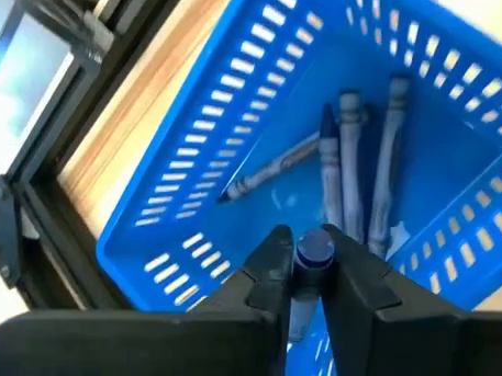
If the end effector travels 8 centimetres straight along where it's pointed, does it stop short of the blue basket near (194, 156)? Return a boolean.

False

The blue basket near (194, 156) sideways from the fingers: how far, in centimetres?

Roughly 4.4 centimetres left for the blue basket near (194, 156).

